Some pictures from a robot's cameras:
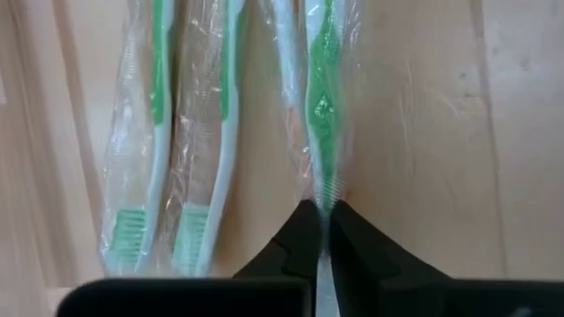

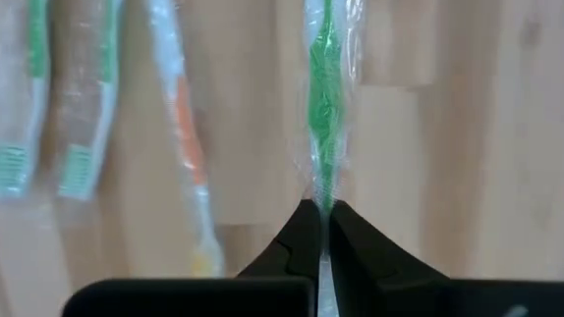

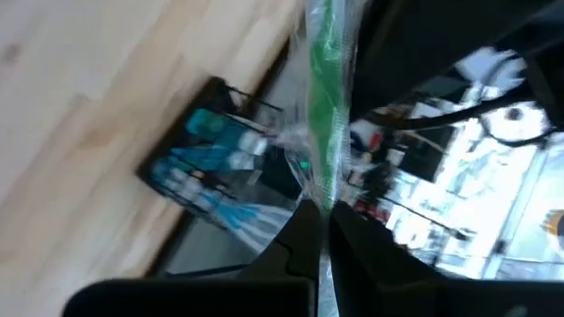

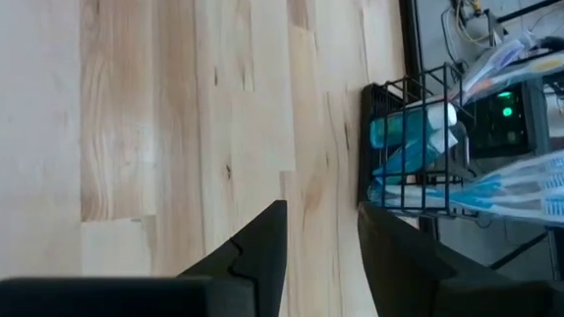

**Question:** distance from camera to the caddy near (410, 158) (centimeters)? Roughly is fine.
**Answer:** about 33 centimeters

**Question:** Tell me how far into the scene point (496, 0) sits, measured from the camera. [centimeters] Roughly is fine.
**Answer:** about 364 centimeters

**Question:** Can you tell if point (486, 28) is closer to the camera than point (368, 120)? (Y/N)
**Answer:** N

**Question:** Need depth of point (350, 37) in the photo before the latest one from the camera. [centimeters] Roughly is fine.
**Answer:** about 10 centimeters

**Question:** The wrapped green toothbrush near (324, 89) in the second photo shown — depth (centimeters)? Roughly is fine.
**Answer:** about 11 centimeters

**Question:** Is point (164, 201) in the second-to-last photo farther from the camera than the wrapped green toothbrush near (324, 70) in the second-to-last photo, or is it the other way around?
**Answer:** point (164, 201) in the second-to-last photo

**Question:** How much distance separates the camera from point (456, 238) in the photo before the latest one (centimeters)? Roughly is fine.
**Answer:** about 329 centimeters

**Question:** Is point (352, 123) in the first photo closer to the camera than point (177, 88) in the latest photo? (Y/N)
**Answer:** Y

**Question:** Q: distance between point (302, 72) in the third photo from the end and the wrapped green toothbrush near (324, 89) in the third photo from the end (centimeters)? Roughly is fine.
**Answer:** about 7 centimeters

